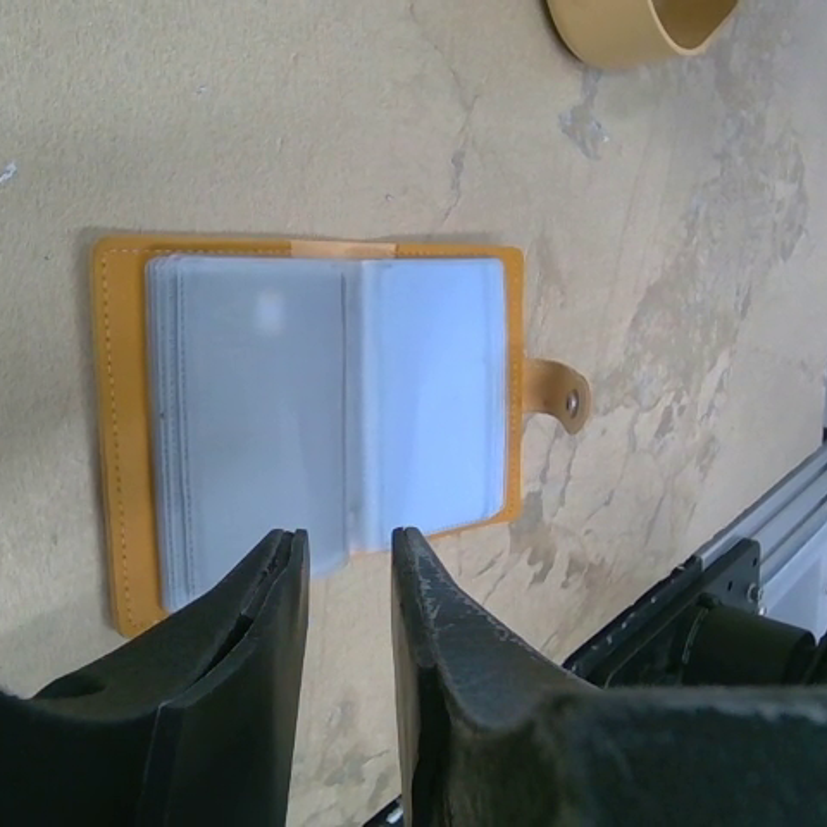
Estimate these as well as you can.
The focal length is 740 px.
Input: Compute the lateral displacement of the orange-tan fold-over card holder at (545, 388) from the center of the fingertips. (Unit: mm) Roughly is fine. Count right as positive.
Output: 68
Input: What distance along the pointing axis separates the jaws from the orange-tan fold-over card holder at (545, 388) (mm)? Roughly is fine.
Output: 118
